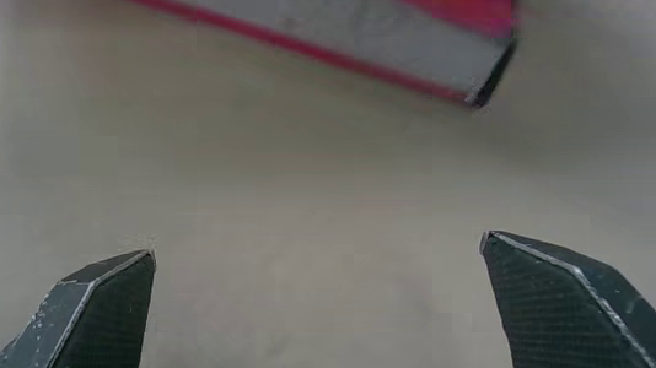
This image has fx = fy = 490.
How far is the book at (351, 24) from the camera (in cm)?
17.1
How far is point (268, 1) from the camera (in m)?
0.168
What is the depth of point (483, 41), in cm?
16.0
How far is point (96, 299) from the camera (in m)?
0.073
